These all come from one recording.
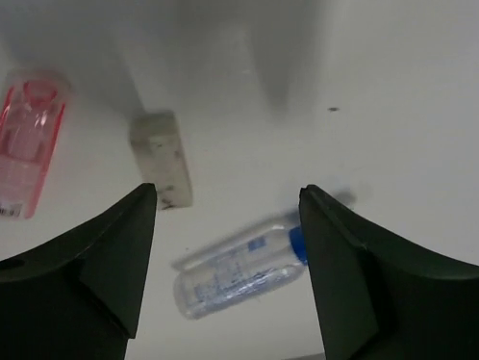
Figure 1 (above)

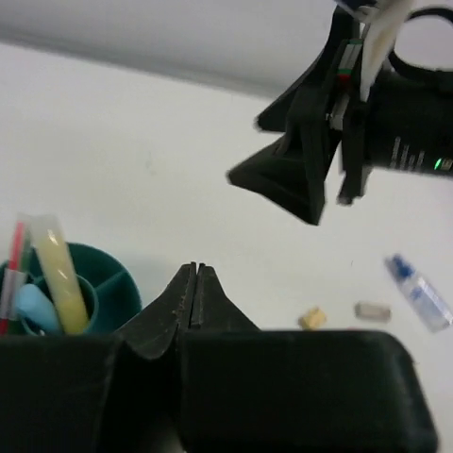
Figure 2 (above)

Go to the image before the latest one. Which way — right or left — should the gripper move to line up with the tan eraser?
left
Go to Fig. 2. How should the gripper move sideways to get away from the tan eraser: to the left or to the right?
left
